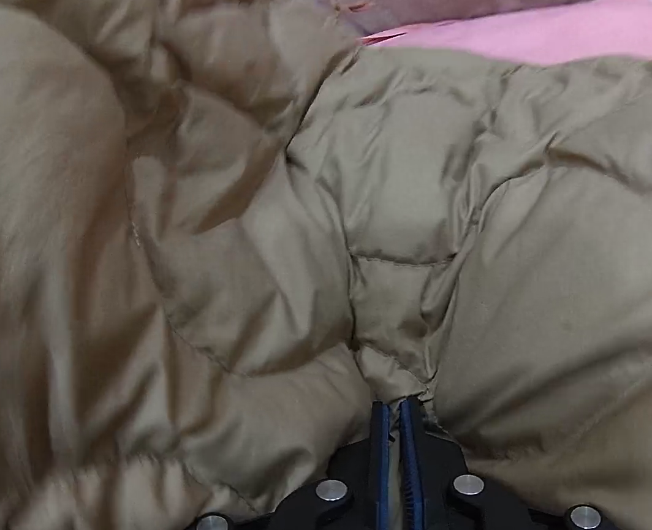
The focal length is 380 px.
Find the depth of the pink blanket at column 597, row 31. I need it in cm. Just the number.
28.5
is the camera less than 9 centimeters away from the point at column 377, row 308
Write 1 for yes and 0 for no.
0
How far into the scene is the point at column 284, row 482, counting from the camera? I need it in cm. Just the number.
7.5
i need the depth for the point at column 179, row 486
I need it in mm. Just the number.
63
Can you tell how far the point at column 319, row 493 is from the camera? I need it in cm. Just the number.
6.8
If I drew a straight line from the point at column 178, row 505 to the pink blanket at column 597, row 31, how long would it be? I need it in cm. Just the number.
50.4
